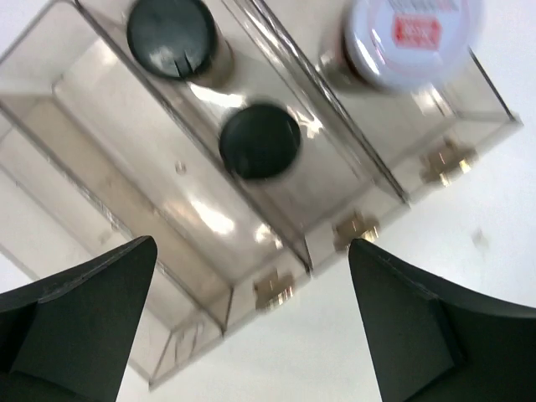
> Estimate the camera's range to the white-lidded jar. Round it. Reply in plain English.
15 centimeters.
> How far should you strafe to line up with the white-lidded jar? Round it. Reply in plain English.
7 centimeters right or so.
